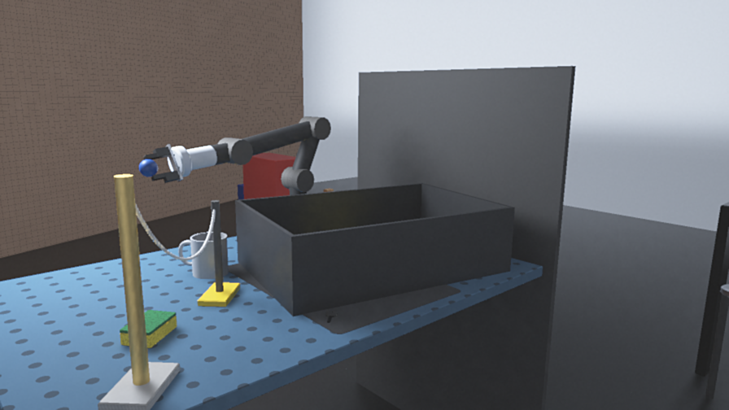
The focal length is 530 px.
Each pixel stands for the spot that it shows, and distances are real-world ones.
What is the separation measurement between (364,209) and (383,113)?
43.2cm

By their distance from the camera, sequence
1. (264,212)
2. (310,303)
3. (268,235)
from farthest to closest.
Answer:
1. (264,212)
2. (268,235)
3. (310,303)

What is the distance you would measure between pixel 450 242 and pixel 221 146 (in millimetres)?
652

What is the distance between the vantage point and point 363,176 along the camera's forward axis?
1.967m

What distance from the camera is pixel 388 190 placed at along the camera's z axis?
160.3 cm

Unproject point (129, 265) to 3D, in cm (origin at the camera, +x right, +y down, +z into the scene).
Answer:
(-33.7, 8.7, 75.7)

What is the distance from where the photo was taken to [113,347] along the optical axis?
3.096 feet

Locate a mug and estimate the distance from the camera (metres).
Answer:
[207,256], 1.275 metres

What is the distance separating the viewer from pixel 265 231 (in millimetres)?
1185

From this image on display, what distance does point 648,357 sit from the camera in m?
2.397

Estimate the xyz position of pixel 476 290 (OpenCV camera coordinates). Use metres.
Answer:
(0.261, 0.200, 1.231)

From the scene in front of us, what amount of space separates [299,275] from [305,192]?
0.582 m

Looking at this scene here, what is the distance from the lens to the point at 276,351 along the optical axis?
93.7 cm

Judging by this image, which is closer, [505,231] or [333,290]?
[333,290]

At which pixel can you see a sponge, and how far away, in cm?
[154,327], 95.6 cm

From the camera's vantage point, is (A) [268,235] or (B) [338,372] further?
(B) [338,372]

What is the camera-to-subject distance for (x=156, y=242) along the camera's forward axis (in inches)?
33.41

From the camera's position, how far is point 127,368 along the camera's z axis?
0.873 metres

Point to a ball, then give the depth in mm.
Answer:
(148, 167), 1261 mm

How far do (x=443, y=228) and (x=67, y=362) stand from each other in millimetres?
792
